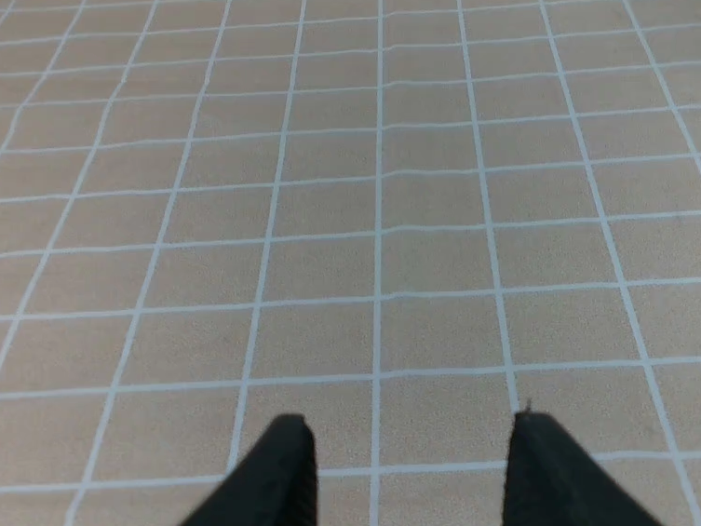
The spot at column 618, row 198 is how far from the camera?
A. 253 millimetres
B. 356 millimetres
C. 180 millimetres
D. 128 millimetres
B. 356 millimetres

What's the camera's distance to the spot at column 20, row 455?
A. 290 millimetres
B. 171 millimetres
A. 290 millimetres

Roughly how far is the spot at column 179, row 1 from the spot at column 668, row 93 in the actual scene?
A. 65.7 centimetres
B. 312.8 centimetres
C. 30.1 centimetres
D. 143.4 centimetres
C. 30.1 centimetres

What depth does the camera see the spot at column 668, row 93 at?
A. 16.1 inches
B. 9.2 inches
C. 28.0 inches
A. 16.1 inches

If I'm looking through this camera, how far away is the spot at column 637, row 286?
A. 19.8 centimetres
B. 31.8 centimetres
B. 31.8 centimetres

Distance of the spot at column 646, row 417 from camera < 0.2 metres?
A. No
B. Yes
A. No

